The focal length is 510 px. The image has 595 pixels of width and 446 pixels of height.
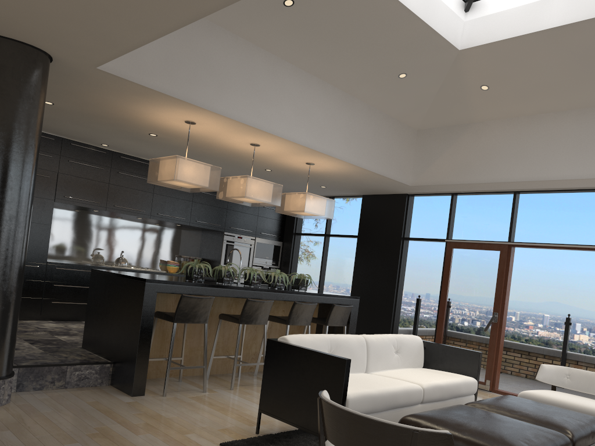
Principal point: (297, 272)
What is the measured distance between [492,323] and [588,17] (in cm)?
377

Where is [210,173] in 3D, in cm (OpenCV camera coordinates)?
(-91, -103, 535)

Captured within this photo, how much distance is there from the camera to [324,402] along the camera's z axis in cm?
256

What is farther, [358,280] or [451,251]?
[358,280]

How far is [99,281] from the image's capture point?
5.27 metres

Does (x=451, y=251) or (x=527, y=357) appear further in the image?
(x=527, y=357)

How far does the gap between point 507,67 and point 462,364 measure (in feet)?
10.9

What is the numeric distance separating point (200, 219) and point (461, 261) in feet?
13.9

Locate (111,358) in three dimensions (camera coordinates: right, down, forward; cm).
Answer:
(-179, 83, 494)

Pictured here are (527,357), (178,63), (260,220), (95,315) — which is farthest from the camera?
(260,220)

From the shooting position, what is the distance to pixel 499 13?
529 centimetres

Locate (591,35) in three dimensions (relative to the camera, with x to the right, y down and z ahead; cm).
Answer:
(280, -226, 489)

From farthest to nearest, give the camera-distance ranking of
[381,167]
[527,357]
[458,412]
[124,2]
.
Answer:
[527,357] → [381,167] → [458,412] → [124,2]

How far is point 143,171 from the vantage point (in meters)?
7.81

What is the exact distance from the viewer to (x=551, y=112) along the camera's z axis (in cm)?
613

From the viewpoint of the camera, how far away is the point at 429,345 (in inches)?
205

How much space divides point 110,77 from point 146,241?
461 cm

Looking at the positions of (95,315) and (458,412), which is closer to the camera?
(458,412)

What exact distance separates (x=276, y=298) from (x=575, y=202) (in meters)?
3.96

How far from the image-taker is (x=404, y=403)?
393 centimetres

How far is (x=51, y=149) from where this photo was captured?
6868 mm

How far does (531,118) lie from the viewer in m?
6.30

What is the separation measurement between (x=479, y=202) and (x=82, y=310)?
588cm
